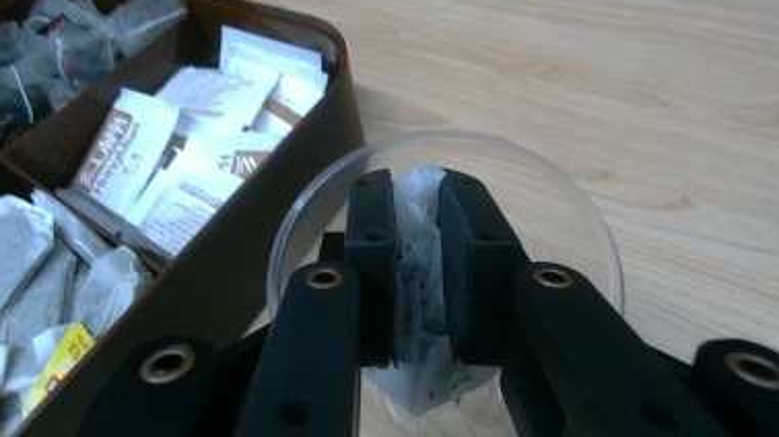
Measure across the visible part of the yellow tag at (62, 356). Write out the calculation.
Real size ~ 2.9 cm
Edge pixels: (25, 399), (85, 331)
Size in the image = sqrt((85 - 25)**2 + (399 - 331)**2) = 91 px
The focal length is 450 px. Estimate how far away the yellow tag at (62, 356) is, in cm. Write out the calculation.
Distance from the camera = focal length * real size / size in the image = 450 * 2.9 / 91 = 14.3 cm
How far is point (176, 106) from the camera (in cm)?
21.1
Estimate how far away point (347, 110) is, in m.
0.188
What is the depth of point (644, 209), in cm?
19.4
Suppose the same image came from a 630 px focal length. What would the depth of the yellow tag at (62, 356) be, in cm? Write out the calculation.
Distance from the camera = focal length * real size / size in the image = 630 * 2.9 / 91 = 20.1 cm
